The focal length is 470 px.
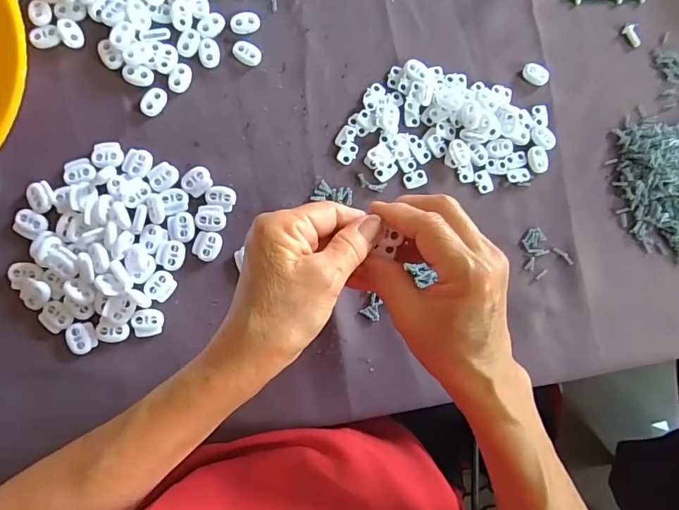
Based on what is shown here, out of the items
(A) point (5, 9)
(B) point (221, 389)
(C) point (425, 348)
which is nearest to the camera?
(B) point (221, 389)

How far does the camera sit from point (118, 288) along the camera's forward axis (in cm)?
32.8

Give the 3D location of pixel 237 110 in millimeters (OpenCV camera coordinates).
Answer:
(-80, -113, 368)

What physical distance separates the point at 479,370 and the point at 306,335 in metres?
0.098

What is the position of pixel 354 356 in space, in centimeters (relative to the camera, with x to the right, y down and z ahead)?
(1.2, 7.8, 35.6)

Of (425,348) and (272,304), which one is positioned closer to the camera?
(272,304)

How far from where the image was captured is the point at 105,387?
1.096 feet

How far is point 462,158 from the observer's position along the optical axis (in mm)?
374

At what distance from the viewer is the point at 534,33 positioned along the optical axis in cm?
40.6

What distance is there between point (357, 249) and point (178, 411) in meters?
0.124

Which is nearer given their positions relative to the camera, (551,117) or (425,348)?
(425,348)

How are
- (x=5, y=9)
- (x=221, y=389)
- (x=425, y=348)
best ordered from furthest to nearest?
(x=5, y=9) → (x=425, y=348) → (x=221, y=389)

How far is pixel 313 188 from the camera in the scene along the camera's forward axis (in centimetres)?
36.6

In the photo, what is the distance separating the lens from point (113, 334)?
13.13 inches

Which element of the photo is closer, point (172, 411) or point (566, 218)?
point (172, 411)

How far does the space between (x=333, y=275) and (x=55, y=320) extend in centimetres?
21.9

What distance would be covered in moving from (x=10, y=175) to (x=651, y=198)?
509 millimetres

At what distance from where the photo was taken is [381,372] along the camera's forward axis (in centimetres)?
35.8

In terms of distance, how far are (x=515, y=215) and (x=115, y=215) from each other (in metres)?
0.311

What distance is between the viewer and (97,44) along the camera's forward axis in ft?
1.157

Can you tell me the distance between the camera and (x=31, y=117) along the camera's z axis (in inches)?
13.76

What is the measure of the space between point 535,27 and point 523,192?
0.485ft

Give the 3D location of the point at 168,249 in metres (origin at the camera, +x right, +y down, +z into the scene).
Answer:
(-0.126, -0.004, 0.343)
